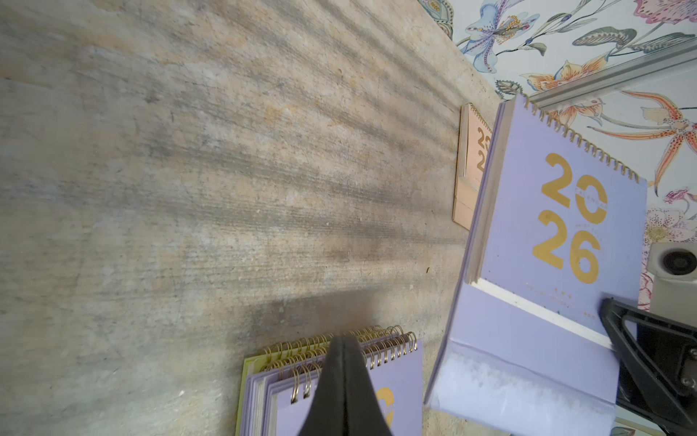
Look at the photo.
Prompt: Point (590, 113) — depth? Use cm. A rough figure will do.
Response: 58

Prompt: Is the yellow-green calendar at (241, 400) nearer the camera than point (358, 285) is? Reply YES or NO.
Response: YES

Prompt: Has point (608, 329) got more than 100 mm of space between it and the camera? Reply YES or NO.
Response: YES

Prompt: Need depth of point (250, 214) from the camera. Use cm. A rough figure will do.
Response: 19

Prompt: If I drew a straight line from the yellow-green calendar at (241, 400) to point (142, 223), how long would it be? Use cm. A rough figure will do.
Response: 13

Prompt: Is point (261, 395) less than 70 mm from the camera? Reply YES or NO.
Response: NO

